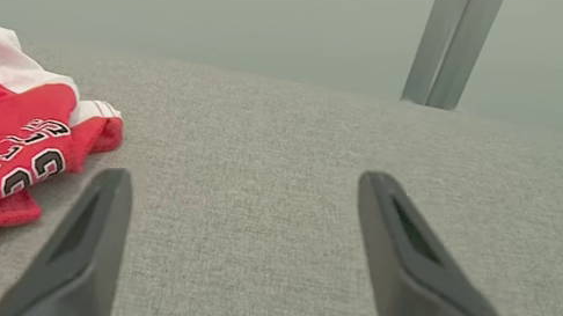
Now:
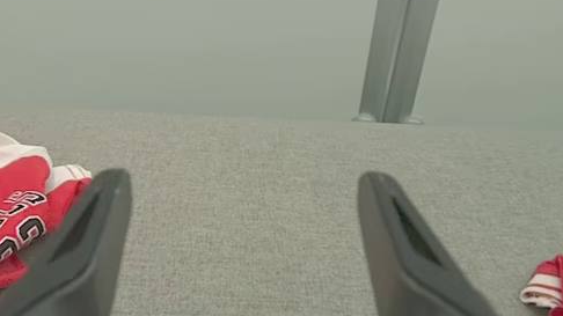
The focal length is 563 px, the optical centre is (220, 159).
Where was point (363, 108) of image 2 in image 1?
[408, 86]
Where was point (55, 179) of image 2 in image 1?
[81, 113]
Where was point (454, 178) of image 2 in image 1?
[525, 178]
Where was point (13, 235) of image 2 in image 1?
[27, 167]
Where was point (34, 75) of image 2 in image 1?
[64, 11]
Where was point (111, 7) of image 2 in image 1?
out of view
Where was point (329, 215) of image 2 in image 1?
hidden
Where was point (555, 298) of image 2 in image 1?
out of view
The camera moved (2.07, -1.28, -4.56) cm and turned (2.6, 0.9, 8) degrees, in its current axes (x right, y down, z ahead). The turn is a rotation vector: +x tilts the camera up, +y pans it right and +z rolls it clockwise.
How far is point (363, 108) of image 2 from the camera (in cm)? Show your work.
Match in image 1: (408, 86)
Lens distortion: small
Without the rotation = (408, 86) rotated by (-2.6, -0.9, -8) degrees = (387, 88)
Parallax in x = 387 - 363 = 24 px
Pixels from centre = 387 - 220 = 167 px
Depth = (focal length · move right - pixels from centre · move ahead) / parallax = (563 · 2.07 - 167 · (-4.56)) / 24 = (1165.41 - (-761.52)) / 24 = 1926.93 / 24 = 80.3 cm
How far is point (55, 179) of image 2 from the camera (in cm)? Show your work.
Match in image 1: (81, 113)
Lens distortion: small
Without the rotation = (81, 113) rotated by (-2.6, -0.9, -8) degrees = (69, 159)
Parallax in y = 159 - 179 = -20 px
Pixels from centre = 159 - 159 = 0 px
Depth = (focal length · move down - pixels from centre · move ahead) / parallax = (563 · (-1.28) - 0 · (-4.56)) / (-20) = (-720.64 - 0) / (-20) = -720.64 / (-20) = 36.0 cm
